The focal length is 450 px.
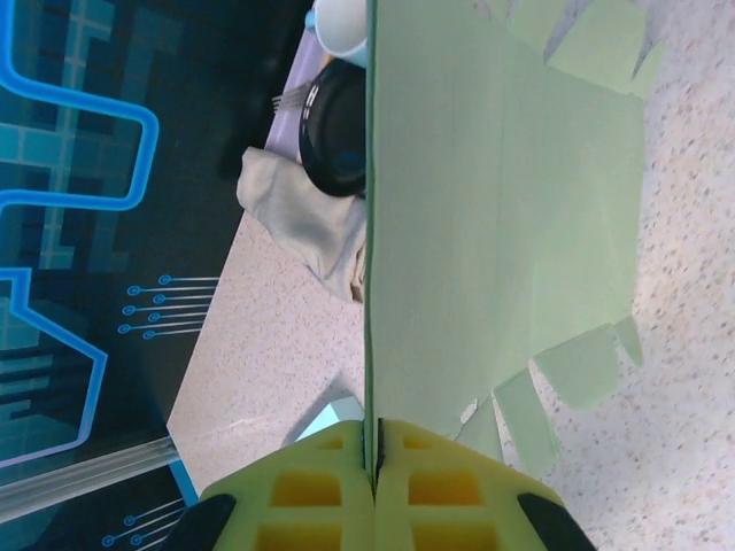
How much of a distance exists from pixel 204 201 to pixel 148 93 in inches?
6.23

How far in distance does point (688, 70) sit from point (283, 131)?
420mm

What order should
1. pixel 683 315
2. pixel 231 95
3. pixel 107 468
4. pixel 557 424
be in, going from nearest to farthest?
1. pixel 683 315
2. pixel 557 424
3. pixel 231 95
4. pixel 107 468

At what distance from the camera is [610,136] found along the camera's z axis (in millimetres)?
309

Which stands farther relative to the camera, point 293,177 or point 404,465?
point 293,177

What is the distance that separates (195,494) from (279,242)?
0.602m

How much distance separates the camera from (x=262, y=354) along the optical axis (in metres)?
0.636

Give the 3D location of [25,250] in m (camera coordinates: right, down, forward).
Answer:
(-0.392, -0.033, 0.507)

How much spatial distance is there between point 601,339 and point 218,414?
604 millimetres

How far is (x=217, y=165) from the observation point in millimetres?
581

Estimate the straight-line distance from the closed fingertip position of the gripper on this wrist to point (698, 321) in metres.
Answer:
0.291

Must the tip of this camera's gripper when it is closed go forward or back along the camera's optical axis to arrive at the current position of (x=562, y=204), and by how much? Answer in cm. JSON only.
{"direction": "forward", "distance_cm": 22.2}

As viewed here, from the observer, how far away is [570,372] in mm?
338

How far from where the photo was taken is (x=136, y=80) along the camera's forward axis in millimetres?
464

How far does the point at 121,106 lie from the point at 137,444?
2.185 feet

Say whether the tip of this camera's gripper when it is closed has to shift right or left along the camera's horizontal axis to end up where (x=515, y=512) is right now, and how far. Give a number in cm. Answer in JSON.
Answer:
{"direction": "right", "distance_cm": 1.8}

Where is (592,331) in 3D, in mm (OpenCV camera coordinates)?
(164, 38, 329)

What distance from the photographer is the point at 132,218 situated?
0.559m

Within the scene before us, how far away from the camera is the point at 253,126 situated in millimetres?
576

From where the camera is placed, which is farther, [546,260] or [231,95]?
[231,95]

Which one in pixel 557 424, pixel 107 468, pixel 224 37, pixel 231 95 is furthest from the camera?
pixel 107 468

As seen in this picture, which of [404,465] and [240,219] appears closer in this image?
[404,465]

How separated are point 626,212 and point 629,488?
19.9cm

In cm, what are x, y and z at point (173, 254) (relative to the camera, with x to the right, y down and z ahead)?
(-27.4, -3.6, 62.9)

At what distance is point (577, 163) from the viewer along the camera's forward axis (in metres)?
0.312

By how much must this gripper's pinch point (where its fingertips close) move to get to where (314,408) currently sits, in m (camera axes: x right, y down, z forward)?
(-0.070, 0.126, 0.470)

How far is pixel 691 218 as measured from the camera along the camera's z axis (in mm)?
291
